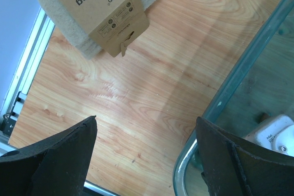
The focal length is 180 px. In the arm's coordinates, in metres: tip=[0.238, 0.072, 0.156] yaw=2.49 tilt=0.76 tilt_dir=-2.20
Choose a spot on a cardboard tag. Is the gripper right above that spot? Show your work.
Cardboard tag: at (110, 19)
Going straight down, the gripper lands at: (147, 97)
Error right in the picture ≈ -0.045 m
Error up in the picture ≈ 0.100 m
Picture right, in the arm's axes = (cos(yaw), sin(yaw)) = (cos(2.49), sin(2.49)) = (-0.795, 0.606)
Picture up, in the arm's axes = (-sin(yaw), cos(yaw)) = (-0.606, -0.795)
Move = error right * picture right + error up * picture up = -0.045 * (-0.795, 0.606) + 0.100 * (-0.606, -0.795) = (-0.025, -0.107) m
Target = tip + move = (0.238, 0.072) + (-0.025, -0.107) = (0.213, -0.035) m
Length of the move = sqrt((-0.025)^2 + (-0.107)^2) = 0.110 m
Lined up (within 0.02 m)? 0.110 >= 0.02, so no
